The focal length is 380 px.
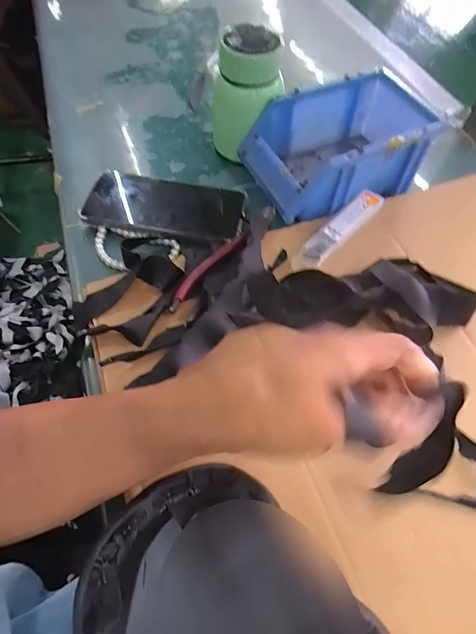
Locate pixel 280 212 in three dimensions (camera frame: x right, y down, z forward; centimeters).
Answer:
(4.2, -10.4, 37.5)

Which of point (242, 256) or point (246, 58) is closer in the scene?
point (242, 256)

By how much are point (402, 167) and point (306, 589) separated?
38.5 centimetres

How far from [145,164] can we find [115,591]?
17.29 inches

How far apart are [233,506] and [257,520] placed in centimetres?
1.5

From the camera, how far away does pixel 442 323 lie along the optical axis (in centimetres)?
31.6

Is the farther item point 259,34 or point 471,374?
point 259,34

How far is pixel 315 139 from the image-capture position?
46.0cm

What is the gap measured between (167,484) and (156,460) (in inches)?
1.29

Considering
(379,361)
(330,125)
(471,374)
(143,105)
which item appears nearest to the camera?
(379,361)

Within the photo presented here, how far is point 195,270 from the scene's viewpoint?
0.340m

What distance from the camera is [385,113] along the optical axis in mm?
464

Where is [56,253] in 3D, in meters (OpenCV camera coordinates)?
(-0.665, -0.233, 1.386)

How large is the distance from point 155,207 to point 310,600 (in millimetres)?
350

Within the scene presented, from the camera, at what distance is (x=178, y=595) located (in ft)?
0.641

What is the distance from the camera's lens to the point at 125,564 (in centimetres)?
19.6

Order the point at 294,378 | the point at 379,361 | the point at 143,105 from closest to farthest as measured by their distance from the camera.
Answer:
the point at 294,378 < the point at 379,361 < the point at 143,105

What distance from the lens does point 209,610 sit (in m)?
0.196

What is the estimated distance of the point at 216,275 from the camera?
0.340 meters

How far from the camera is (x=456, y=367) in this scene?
0.986 ft

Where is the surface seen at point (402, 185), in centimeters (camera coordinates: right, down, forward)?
(17.9, -14.4, 41.2)

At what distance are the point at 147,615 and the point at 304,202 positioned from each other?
0.337m

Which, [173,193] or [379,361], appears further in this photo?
[173,193]
